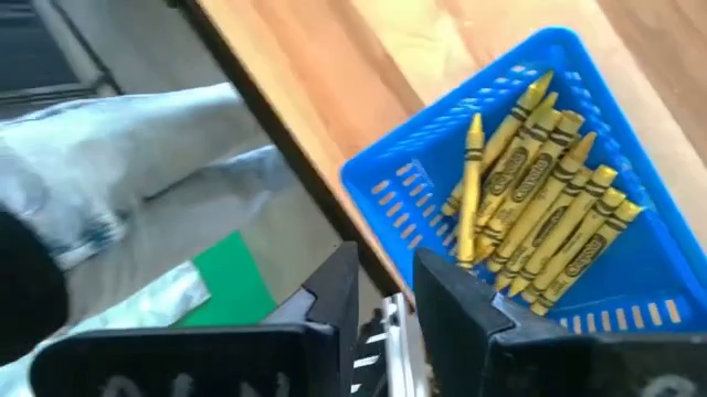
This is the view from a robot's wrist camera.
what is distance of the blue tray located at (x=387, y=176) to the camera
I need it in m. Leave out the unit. 0.195
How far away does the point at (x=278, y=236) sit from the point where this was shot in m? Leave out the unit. 1.628
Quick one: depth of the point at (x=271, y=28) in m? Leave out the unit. 0.238
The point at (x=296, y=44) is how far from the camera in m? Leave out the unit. 0.233
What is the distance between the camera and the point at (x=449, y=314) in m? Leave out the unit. 0.077
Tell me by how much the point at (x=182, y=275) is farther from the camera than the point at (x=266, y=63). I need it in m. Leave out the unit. 1.465
